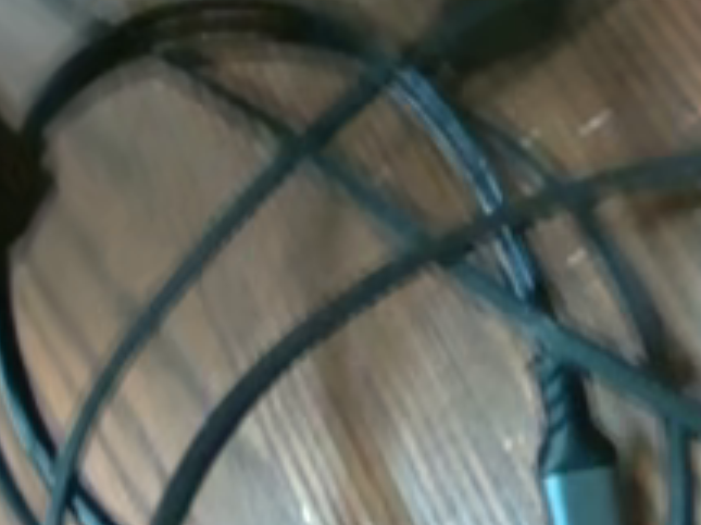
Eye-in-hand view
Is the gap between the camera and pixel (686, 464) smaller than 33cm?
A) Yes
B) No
A) Yes
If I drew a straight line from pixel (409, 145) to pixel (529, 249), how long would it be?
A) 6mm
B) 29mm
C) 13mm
B) 29mm
